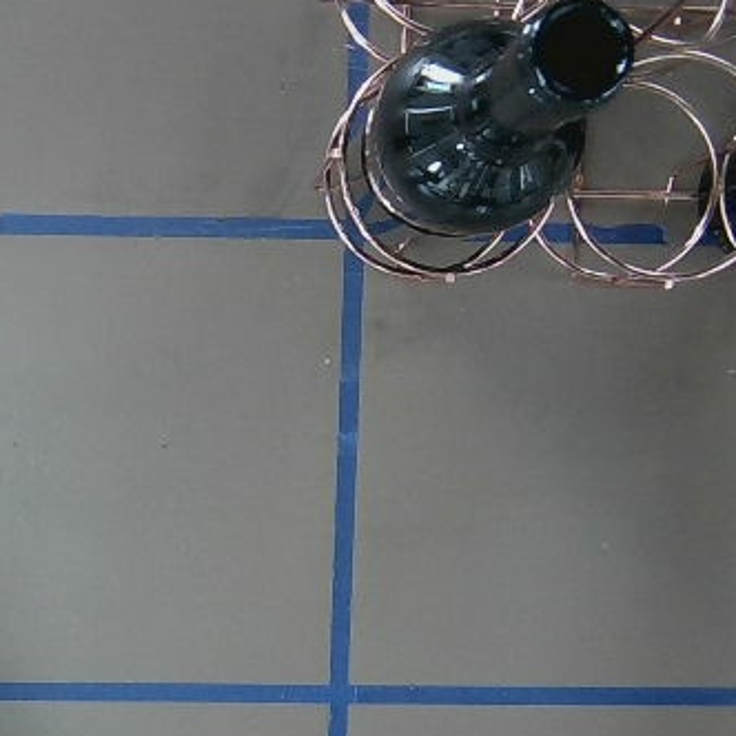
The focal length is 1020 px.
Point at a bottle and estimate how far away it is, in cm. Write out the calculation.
Position in the image: (477, 116)
Endpoints: (402, 58), (580, 153)
Apparent size = √((580 - 402)² + (153 - 58)²) = 202 px
Physical size ≈ 6.8 cm
Depth = focal length · physical size / apparent size = 1020 · 6.8 / 202 = 34.3 cm
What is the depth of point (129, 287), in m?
0.507
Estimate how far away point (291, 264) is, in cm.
50.7
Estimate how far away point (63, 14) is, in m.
0.490
